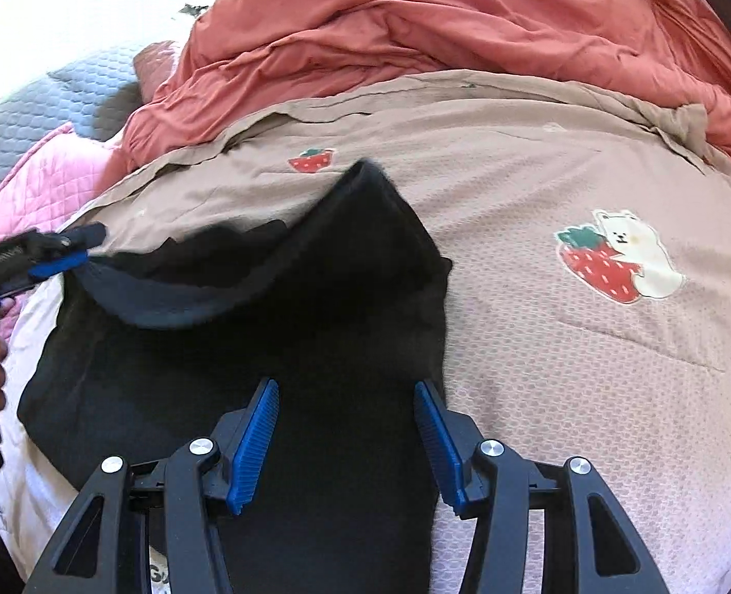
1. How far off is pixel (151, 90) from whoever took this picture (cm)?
76.1 cm
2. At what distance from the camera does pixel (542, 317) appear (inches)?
6.1 in
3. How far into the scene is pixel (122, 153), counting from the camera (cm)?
59.4 cm
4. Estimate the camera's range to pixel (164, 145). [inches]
18.2 in
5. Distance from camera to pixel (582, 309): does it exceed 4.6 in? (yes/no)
yes
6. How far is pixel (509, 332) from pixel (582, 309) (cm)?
4.8 cm
